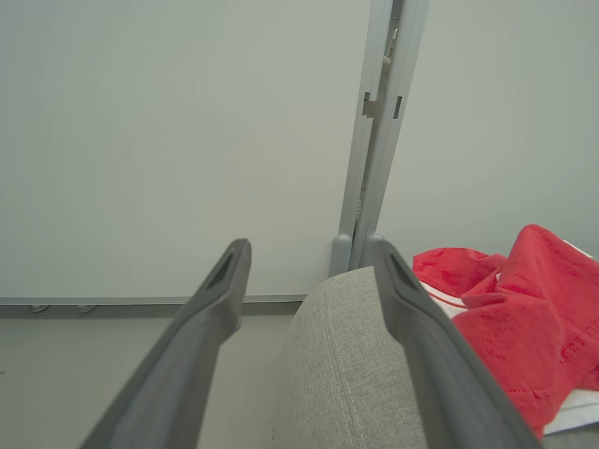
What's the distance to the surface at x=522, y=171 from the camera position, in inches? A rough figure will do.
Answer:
23 inches.
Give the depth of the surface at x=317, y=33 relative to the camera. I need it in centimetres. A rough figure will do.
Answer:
47 centimetres.
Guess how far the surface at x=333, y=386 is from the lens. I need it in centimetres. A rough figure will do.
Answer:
23 centimetres.
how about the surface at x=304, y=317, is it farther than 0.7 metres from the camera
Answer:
No.
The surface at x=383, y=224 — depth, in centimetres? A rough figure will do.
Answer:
62 centimetres.
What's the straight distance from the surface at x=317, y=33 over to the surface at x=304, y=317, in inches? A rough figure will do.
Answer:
16 inches.
